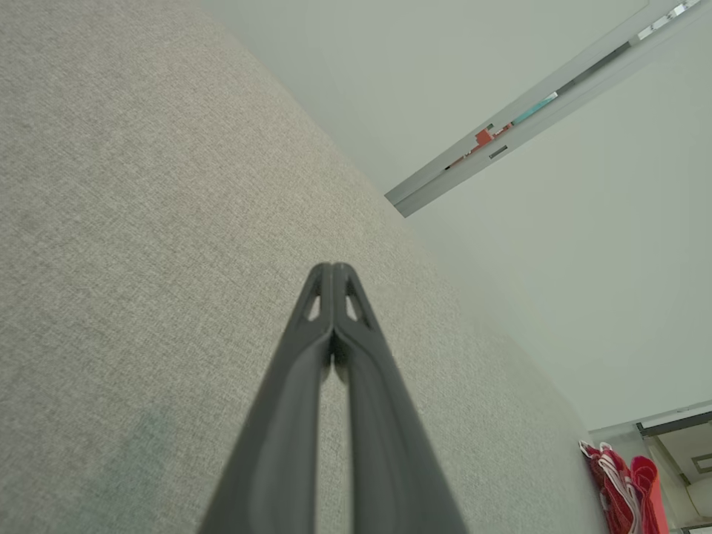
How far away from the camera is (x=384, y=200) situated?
45.2 centimetres

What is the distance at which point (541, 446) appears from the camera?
17.03 inches

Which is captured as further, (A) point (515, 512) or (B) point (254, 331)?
(A) point (515, 512)

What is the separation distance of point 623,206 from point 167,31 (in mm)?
839

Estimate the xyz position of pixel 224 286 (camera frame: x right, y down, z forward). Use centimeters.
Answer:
(-7.4, 1.1, 19.7)

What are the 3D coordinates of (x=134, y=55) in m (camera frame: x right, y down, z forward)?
(-0.154, -0.149, 0.230)

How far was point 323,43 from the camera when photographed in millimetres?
630

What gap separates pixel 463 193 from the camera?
0.778m

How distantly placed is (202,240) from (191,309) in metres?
0.043

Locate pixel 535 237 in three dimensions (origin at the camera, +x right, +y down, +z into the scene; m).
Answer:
(0.387, -0.065, 0.818)

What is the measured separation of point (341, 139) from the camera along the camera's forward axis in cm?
73.0

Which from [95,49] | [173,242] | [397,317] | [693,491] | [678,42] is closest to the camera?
[173,242]

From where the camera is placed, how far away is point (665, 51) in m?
0.587

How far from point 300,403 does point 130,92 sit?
239 millimetres

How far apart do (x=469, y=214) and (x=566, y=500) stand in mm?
536

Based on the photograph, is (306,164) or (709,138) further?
(709,138)

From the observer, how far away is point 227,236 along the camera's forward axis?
0.214 m

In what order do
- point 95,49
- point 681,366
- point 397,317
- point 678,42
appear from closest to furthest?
point 95,49, point 397,317, point 678,42, point 681,366

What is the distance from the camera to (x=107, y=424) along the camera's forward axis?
0.435 ft

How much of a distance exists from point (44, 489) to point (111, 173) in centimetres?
14.3

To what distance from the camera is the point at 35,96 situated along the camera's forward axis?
0.162m

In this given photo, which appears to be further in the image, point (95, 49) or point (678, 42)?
point (678, 42)

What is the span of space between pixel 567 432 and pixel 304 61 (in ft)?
2.471
